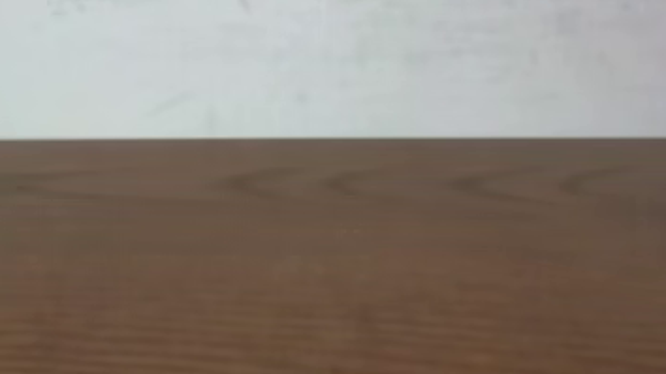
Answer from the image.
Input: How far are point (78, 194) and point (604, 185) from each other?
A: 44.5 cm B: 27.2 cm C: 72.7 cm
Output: A
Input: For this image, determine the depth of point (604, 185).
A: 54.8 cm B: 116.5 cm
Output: A
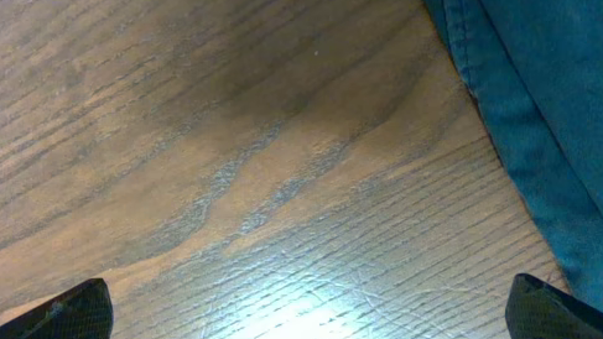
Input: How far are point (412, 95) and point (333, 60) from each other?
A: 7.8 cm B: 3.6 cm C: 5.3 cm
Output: B
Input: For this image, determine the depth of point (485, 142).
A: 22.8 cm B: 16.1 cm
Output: B
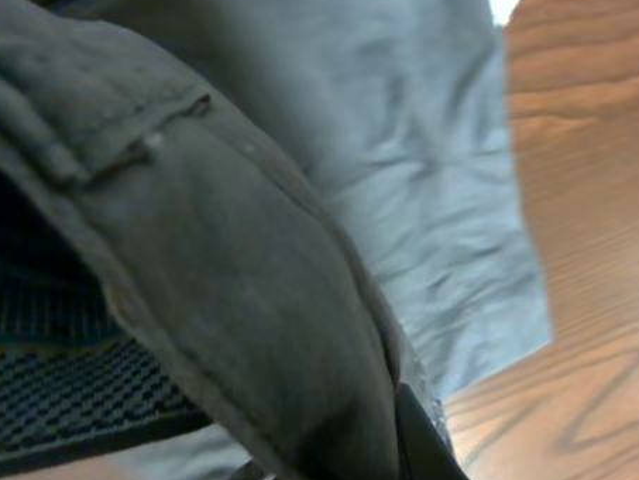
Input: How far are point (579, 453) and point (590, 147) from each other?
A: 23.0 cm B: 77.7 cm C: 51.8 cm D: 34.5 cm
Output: A
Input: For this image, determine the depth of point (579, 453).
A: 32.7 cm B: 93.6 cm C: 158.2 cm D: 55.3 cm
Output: A
